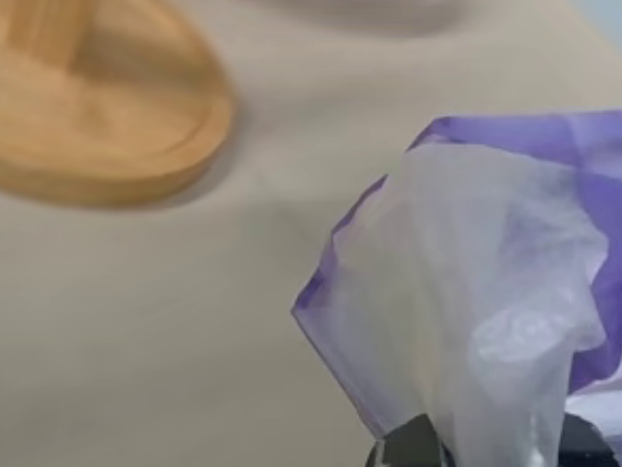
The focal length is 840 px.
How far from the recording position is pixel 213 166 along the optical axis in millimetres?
291

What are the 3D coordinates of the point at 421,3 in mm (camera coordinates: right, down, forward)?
(58, -119, 452)

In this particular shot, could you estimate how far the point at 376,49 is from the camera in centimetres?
39.4

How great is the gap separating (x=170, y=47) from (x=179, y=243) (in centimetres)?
8.4

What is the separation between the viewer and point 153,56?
0.994 ft

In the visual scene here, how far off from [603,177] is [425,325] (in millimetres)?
32

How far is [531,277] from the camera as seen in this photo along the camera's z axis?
0.081 metres

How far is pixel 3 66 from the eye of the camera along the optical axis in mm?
268

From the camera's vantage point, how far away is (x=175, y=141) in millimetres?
278

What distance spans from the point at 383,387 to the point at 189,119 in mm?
203

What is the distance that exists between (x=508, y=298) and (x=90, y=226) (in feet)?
0.625

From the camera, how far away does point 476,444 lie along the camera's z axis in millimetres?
70

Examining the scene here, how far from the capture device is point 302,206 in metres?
0.296

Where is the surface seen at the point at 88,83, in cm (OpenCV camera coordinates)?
(-6.9, -4.6, 27.9)

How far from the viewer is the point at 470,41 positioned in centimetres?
44.8

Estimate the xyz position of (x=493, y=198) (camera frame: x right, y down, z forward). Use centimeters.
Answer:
(2.0, -0.4, 9.0)
